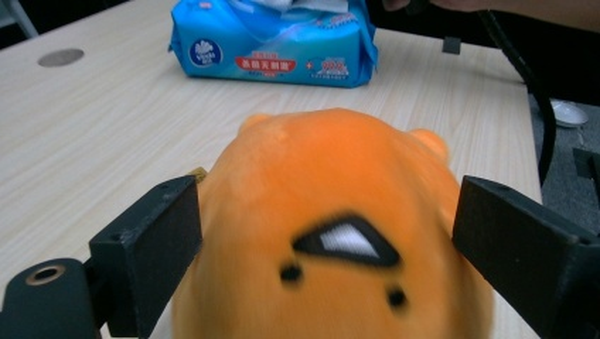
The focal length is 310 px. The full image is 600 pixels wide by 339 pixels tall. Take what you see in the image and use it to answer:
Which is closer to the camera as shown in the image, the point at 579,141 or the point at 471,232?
the point at 471,232

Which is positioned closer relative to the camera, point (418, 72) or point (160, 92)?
point (160, 92)

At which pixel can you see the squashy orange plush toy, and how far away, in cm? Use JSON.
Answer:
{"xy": [333, 212], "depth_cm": 7.7}

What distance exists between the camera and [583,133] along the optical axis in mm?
1306

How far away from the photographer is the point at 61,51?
386 mm

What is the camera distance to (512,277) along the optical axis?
2.76 inches

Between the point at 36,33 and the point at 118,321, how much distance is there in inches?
85.63

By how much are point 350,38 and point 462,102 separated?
130 millimetres

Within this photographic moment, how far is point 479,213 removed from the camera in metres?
0.079

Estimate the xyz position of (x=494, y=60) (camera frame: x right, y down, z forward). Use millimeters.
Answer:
(238, -135, 373)

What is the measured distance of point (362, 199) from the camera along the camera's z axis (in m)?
0.078

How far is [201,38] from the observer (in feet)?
0.985

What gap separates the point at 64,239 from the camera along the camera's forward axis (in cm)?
19.7

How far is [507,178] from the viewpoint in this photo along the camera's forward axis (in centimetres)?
23.5

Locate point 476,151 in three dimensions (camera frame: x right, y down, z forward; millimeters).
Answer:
(147, -15, 256)

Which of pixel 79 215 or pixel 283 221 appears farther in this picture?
pixel 79 215

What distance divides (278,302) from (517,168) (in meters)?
0.249

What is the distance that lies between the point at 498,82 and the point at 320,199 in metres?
0.349
